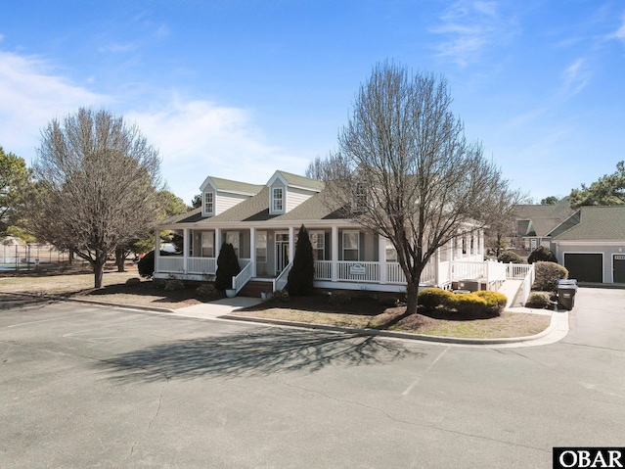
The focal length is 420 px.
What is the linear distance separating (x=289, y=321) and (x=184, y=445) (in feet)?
30.7

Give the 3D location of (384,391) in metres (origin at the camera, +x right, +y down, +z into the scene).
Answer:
(1.36, 2.94, 7.95)

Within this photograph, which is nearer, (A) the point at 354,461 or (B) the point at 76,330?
(A) the point at 354,461

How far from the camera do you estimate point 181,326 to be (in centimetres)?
1475

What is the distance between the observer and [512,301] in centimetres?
1919

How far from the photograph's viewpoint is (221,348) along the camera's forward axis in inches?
453

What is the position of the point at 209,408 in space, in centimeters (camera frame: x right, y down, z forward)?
(-171, 289, 704)

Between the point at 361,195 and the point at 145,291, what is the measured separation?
14.9m

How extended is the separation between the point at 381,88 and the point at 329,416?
10.5 meters

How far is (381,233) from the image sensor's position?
14.2 metres

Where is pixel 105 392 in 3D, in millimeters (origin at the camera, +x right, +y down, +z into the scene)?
(-3847, 2922, 7857)

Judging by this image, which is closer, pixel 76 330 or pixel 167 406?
pixel 167 406

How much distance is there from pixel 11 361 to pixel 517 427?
1082 cm

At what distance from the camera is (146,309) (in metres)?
18.7

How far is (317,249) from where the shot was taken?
2211 centimetres

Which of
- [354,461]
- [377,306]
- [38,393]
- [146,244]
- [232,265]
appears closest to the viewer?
[354,461]

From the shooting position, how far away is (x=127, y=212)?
2273 cm

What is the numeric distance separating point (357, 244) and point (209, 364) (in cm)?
1245

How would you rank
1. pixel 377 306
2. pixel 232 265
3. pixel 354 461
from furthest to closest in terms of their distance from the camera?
pixel 232 265 → pixel 377 306 → pixel 354 461

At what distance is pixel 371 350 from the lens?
444 inches

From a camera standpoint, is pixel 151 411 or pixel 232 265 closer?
pixel 151 411

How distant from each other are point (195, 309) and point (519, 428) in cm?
1436

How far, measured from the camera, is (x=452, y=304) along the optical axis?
601 inches
